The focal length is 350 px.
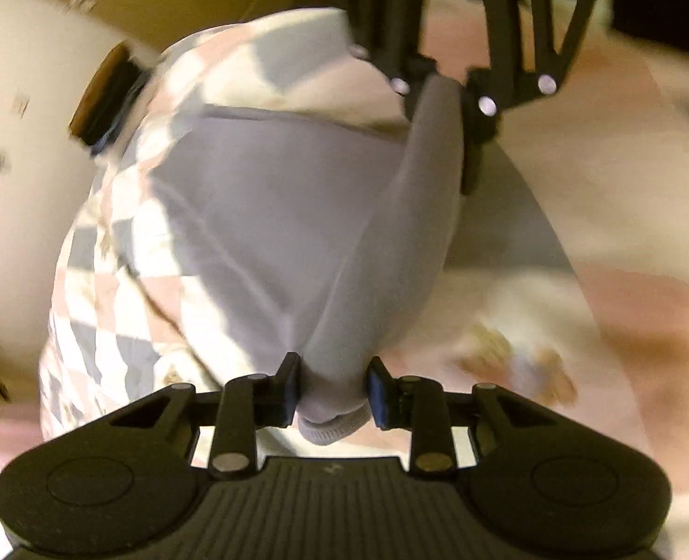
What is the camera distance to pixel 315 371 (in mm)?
121

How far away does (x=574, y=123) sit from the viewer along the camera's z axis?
5.51 inches

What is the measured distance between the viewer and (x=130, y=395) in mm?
396

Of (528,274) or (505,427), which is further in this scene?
(528,274)

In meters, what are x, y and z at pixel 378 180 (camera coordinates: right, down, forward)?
(0.019, -0.057, 0.193)

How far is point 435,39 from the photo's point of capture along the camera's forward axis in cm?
18.8

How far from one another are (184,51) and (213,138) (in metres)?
0.385

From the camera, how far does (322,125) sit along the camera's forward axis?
23.2 cm

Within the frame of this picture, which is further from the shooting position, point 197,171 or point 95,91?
point 95,91

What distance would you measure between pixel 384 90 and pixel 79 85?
1.805 metres

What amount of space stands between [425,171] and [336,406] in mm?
88

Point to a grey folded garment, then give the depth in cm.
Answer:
(293, 242), 22.3 cm

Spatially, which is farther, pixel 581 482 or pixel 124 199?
pixel 124 199

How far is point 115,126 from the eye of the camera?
62.0 cm

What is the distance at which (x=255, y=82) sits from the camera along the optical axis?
324mm

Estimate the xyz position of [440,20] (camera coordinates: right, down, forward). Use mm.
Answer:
(70, -182, 187)

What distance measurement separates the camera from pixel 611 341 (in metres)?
0.115

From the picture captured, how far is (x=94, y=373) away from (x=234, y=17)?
5.449 feet
